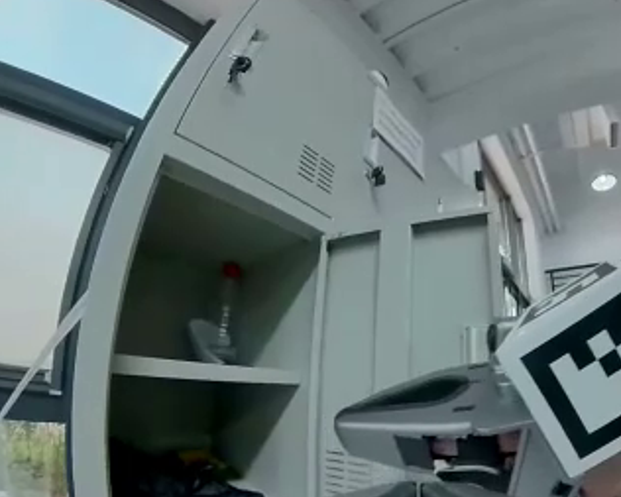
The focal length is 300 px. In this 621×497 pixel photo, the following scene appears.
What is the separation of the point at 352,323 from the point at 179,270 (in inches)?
17.65

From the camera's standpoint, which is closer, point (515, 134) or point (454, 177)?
point (454, 177)

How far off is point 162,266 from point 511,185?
18.167ft

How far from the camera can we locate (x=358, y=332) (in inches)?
14.79

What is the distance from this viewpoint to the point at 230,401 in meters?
0.583

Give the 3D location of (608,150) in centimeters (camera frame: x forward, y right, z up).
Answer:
(343.6, 458.6, 206.4)

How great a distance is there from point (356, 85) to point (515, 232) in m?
5.736

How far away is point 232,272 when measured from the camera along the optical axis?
67.6 centimetres

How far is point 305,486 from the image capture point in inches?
13.87

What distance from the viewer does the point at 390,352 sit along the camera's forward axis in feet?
1.076

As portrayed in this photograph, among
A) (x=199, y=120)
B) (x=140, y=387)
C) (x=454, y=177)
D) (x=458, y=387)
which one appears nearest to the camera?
(x=458, y=387)

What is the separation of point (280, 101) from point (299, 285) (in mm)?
293

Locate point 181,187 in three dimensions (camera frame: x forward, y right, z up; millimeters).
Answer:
(386, -158, 78)

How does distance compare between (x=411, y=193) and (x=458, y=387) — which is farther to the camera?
(x=411, y=193)

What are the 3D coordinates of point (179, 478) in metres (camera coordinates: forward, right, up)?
(0.338, -0.205, -0.293)

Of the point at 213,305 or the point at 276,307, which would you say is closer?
the point at 276,307

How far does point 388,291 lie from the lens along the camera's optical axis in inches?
14.35

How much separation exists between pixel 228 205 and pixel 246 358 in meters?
0.313

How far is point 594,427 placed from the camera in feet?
0.200

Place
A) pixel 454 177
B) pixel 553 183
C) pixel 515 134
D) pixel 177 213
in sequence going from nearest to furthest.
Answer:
1. pixel 177 213
2. pixel 454 177
3. pixel 515 134
4. pixel 553 183

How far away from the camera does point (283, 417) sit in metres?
0.434

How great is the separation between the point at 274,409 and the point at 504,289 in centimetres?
40.5

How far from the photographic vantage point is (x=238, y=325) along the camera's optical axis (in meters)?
0.636
